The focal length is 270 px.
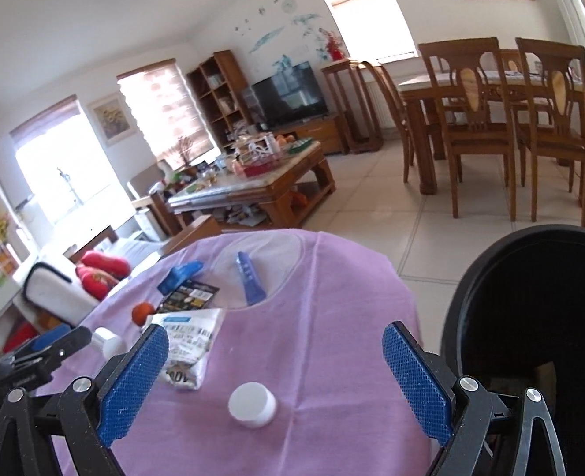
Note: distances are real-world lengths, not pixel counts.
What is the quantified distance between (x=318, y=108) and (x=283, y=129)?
1.835ft

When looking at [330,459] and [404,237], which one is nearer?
[330,459]

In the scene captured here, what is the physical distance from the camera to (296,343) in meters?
0.233

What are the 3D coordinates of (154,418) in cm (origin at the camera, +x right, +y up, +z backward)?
(-13.3, -17.7, -20.0)

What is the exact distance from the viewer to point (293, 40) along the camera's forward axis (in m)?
2.946

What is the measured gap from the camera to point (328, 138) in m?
3.115

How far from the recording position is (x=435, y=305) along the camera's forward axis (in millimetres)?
1022

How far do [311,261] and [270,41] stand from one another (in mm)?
3937

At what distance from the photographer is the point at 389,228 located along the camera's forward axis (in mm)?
1605

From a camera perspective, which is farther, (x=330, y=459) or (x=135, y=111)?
(x=135, y=111)

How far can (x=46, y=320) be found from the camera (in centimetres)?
66.6

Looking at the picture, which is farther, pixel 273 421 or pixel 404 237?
pixel 404 237

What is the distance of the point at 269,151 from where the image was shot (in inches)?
85.97

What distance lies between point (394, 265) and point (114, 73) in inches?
165.66

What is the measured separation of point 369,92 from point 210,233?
108.78 inches

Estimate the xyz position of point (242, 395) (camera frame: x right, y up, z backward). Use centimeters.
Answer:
(-3.8, -12.3, -18.7)

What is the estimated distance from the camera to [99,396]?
0.177 ft

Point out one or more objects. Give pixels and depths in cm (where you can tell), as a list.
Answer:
- small white cap (251,405): 17.7 cm
- black bin (534,335)
